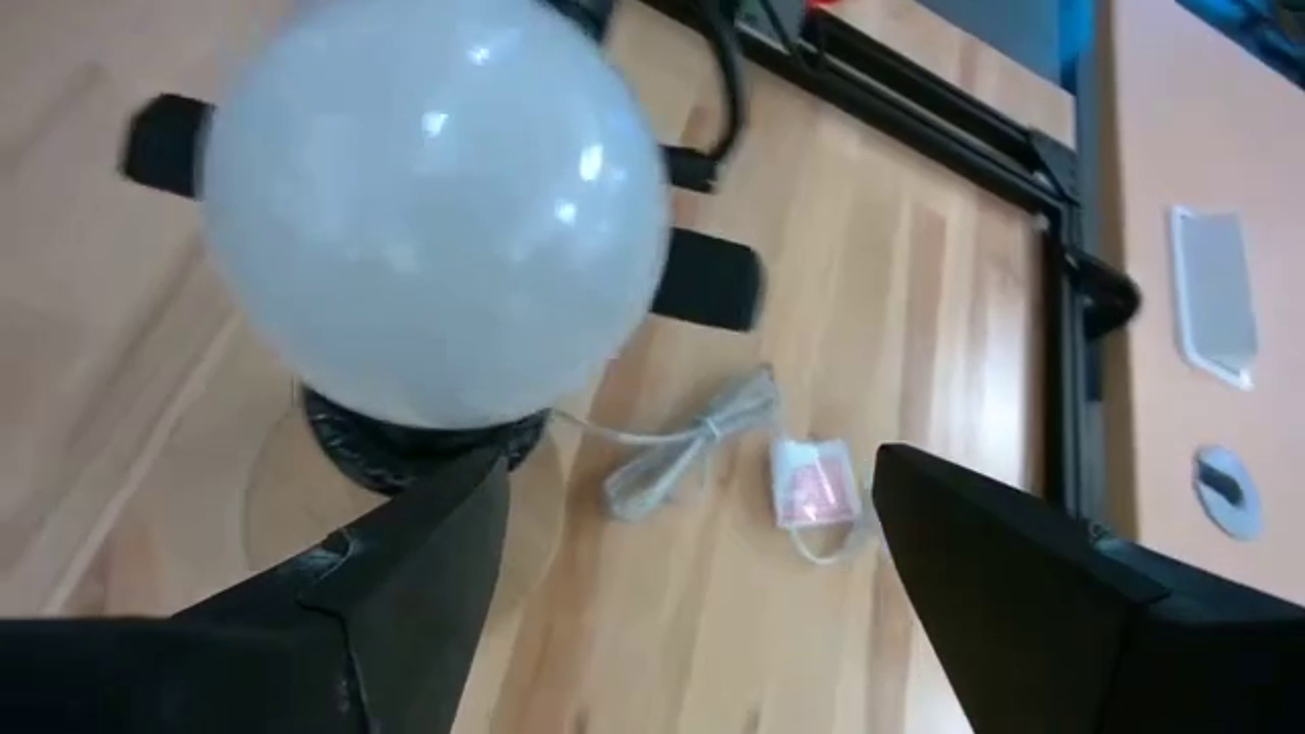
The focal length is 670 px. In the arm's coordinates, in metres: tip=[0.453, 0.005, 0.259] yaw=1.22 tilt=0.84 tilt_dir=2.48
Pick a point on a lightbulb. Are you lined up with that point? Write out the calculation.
Lightbulb: at (433, 211)
Spot straight below the gripper: (503, 601)
Offset right in the picture ≈ -0.049 m
Offset up in the picture ≈ 0.028 m
Picture right, in the arm's axes = (cos(yaw), sin(yaw)) = (cos(1.22), sin(1.22)) = (0.344, 0.939)
Picture up, in the arm's axes = (-sin(yaw), cos(yaw)) = (-0.939, 0.344)
Move = offset right × picture right + offset up × picture up = -0.049 × (0.344, 0.939) + 0.028 × (-0.939, 0.344) = (-0.043, -0.036) m
Target = tip + move = (0.453, 0.005) + (-0.043, -0.036) = (0.410, -0.031) m
Distance to move = √((-0.043)² + (-0.036)²) = 0.056 m
Lined up (within 0.02 m)? 0.056 ≥ 0.02, so no
